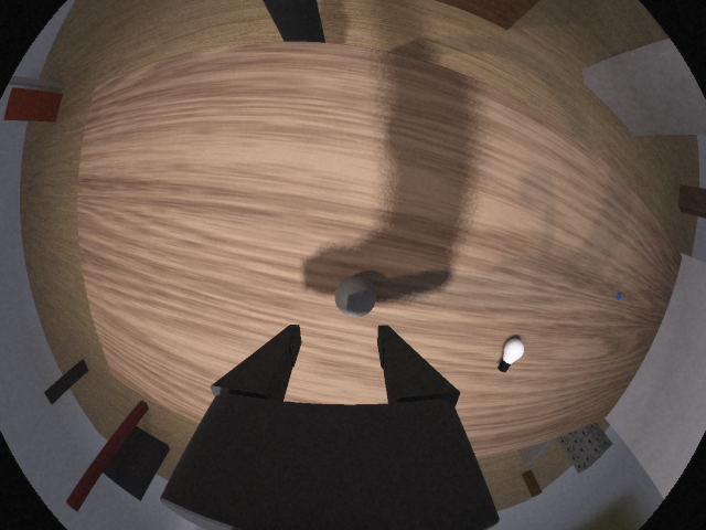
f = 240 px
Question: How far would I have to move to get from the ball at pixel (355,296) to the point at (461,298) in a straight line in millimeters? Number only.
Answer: 136

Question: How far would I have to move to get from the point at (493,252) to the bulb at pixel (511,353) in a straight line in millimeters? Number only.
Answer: 145

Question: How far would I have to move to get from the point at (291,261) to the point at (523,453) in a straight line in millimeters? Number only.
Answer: 2560

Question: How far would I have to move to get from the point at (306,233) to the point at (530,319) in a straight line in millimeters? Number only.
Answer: 328

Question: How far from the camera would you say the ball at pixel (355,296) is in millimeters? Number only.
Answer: 226

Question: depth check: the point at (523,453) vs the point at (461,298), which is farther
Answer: point at (523,453)

